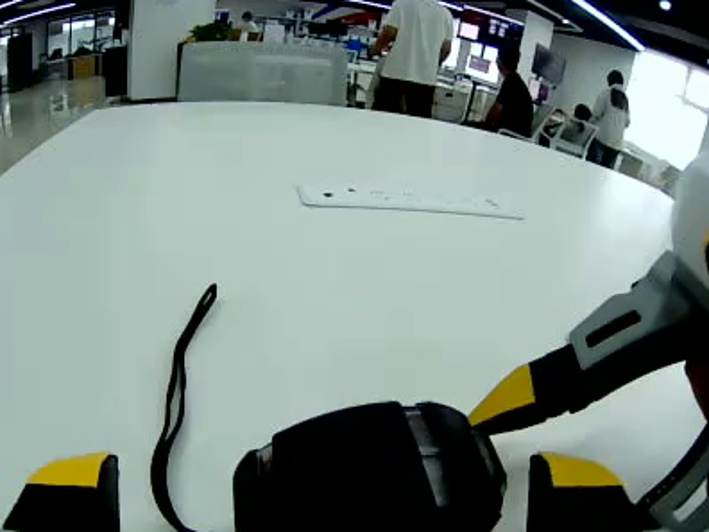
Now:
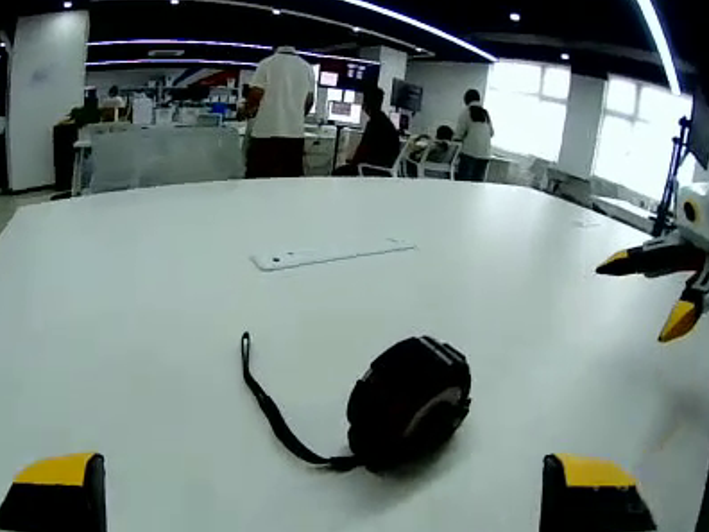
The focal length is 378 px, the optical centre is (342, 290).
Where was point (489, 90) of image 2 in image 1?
[632, 79]
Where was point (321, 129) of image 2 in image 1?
[456, 83]
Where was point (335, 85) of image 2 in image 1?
[475, 38]
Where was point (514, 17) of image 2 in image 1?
[664, 4]
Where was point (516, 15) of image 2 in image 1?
[666, 3]
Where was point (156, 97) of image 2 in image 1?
[293, 28]
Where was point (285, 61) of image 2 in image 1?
[420, 4]
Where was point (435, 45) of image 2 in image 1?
[581, 19]
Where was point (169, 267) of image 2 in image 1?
[193, 184]
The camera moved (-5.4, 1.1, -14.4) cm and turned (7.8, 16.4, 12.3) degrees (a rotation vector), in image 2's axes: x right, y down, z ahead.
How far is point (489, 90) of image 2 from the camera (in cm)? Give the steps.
Same point in image 1: (632, 79)
Lens distortion: too large to triangulate
Estimated depth: about 579.8 cm
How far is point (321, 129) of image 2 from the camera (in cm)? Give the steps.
Same point in image 1: (456, 83)
Lens distortion: too large to triangulate
Estimated depth: about 402.1 cm
